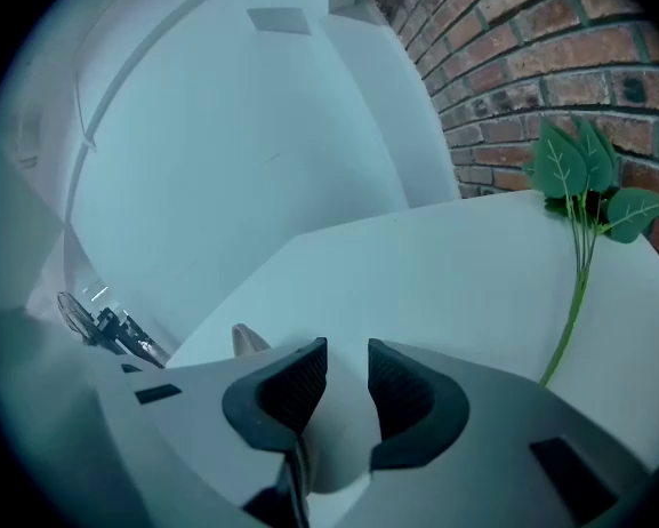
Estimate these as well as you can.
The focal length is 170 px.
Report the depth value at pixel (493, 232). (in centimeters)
15.6 cm
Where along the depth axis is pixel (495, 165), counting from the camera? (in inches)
10.5 in
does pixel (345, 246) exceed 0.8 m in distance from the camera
no
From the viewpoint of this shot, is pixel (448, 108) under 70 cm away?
yes
